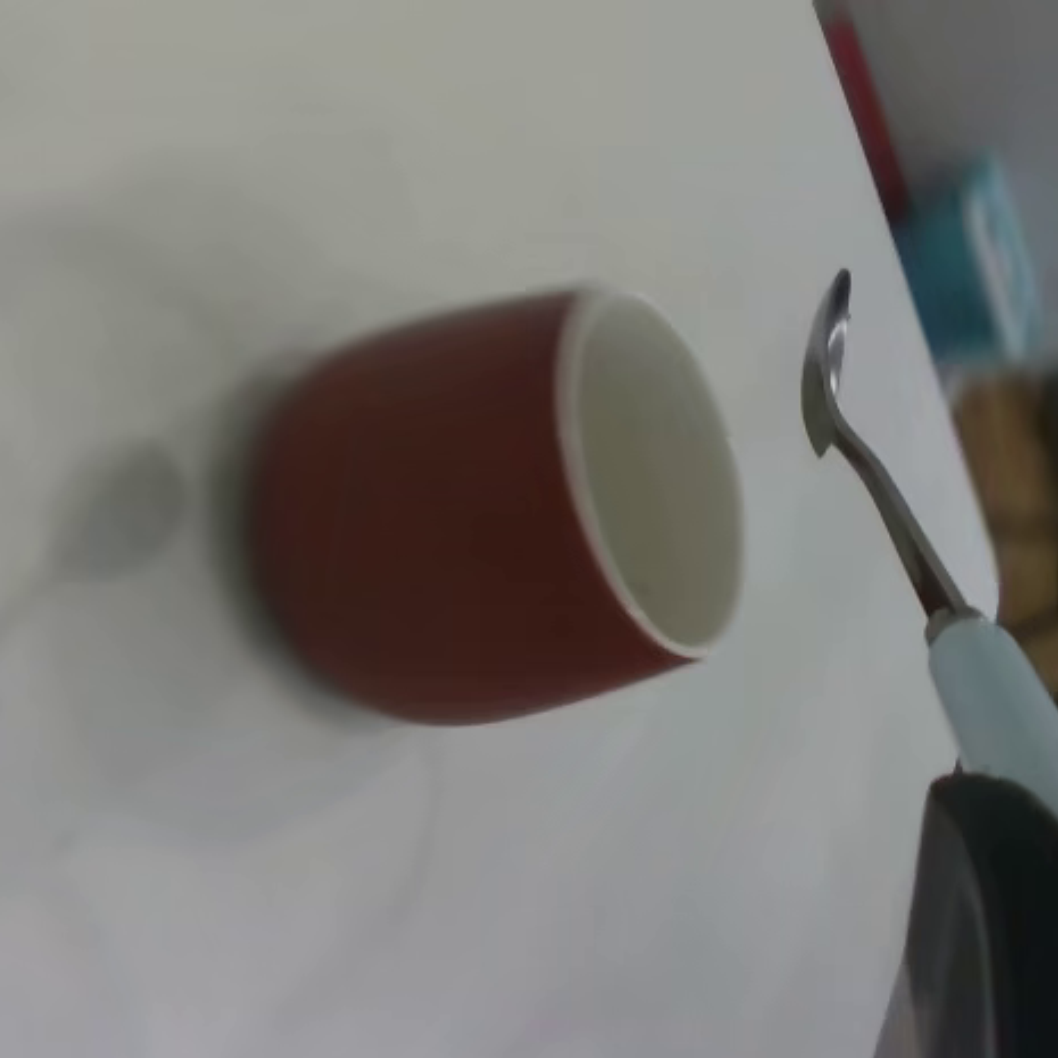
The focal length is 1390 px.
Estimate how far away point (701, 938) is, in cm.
44.9
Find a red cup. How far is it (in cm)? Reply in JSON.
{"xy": [497, 506], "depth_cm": 26.4}
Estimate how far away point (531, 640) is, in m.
0.275
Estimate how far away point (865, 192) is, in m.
0.728
